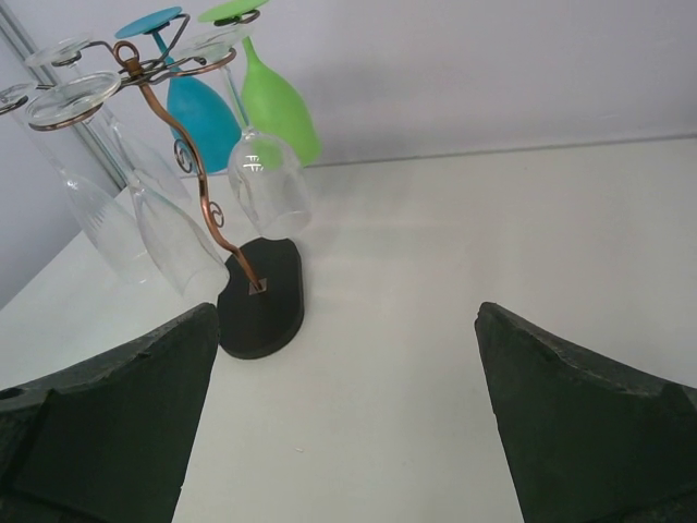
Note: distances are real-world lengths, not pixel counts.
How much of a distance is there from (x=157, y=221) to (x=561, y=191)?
1.739ft

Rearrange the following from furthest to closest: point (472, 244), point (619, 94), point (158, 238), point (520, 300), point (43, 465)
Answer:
point (619, 94), point (472, 244), point (520, 300), point (158, 238), point (43, 465)

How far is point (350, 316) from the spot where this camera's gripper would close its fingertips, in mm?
391

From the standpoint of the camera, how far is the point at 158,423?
0.331 ft

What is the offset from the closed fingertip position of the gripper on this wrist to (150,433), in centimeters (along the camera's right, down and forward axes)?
(-4.4, 2.3, -5.3)

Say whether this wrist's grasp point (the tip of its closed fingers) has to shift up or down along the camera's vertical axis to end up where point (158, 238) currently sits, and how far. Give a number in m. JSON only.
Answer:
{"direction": "up", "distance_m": 0.037}

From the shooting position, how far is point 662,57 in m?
0.585

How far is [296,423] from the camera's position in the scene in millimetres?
449

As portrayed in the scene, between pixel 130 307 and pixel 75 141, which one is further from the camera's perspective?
pixel 75 141

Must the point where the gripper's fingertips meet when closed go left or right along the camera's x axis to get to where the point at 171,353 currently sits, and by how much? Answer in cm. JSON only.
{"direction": "left", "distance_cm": 4.4}

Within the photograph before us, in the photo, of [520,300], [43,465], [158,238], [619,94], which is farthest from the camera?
[619,94]

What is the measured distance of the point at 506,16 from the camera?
0.598 m

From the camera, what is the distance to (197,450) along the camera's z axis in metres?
0.455

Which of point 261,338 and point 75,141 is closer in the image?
point 261,338

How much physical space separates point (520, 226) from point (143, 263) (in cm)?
47.5

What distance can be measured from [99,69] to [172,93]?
0.486m

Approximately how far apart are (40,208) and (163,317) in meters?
0.483

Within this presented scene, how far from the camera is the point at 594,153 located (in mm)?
648

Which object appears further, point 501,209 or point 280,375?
point 501,209

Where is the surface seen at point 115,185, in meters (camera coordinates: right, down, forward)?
(-0.580, -0.185, 1.037)

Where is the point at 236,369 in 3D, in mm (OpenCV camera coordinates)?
(-142, 133, 521)

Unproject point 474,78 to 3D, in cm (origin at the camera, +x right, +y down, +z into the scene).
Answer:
(19.4, -28.9, 67.1)

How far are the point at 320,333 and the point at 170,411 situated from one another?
424 mm

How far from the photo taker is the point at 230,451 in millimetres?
445

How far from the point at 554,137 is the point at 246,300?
56.1 centimetres

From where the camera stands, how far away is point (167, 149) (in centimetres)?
94.3

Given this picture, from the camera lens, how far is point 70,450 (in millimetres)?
69
